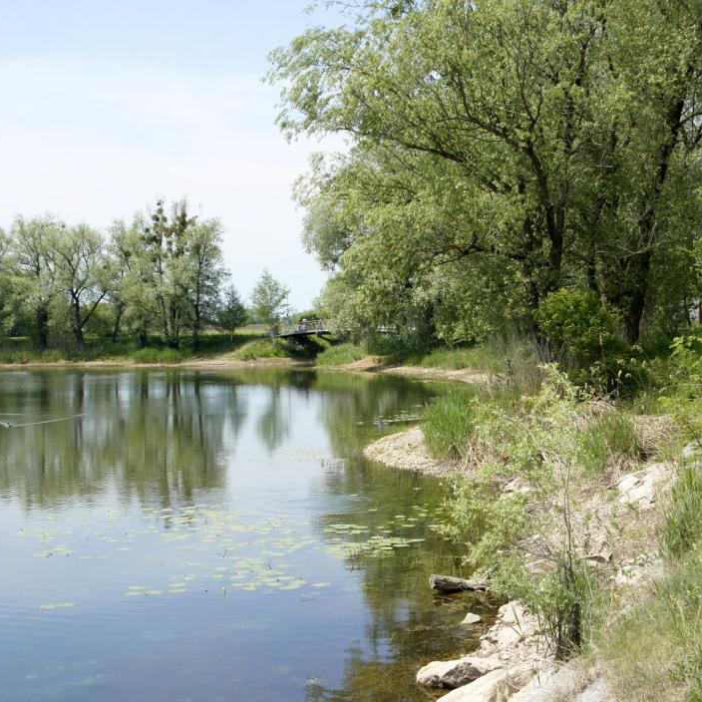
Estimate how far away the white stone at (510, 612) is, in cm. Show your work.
Opposite edges: (497, 613), (526, 613)
Real size: about 30.4 cm
Apparent size = 526 - 497 = 29 px
Focal length: about 830 px
Depth = focal length * real size / apparent size = 830 * 30.4 / 29 = 870.1 cm
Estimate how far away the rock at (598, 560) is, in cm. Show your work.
Opposite edges: (584, 560), (614, 559)
Real size: about 30.2 cm
Apparent size = sqrt((614 - 584)^2 + (560 - 559)^2) = 30 px
Depth = focal length * real size / apparent size = 830 * 30.2 / 30 = 835.5 cm
